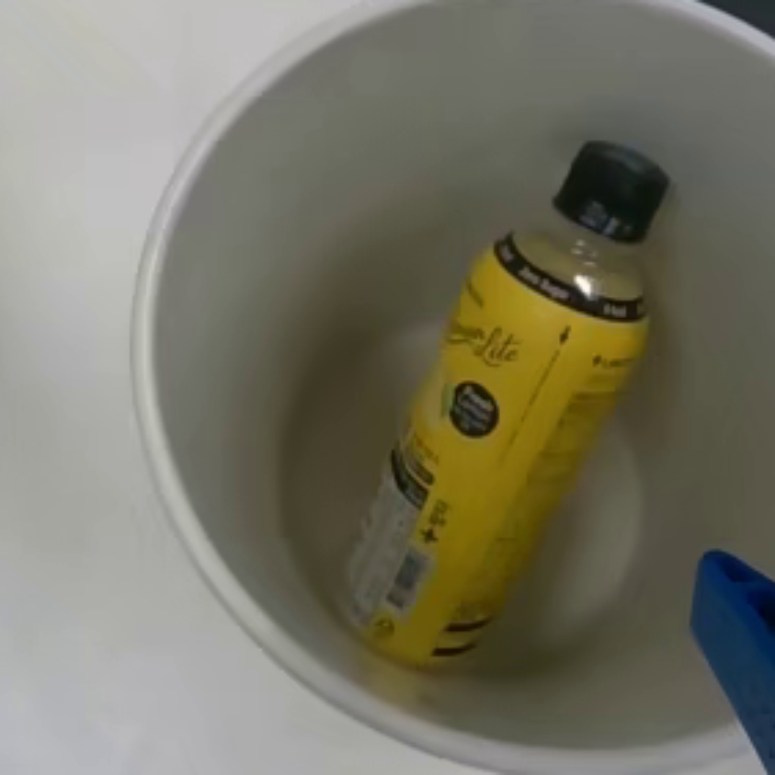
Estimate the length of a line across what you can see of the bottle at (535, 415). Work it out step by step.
Actual size ≈ 5.9 cm
Endpoints: (433, 364), (591, 443)
Size in the image = √((591 - 433)² + (443 - 364)²) = 177 px
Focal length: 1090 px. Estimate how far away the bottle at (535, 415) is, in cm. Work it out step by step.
Distance = focal length · actual size / size in the image = 1090 · 5.9 / 177 = 36.3 cm
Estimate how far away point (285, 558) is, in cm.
43.5
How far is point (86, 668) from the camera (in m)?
0.463
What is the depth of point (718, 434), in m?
0.397
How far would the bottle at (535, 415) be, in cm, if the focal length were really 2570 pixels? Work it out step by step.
Distance = focal length · actual size / size in the image = 2570 · 5.9 / 177 = 85.7 cm
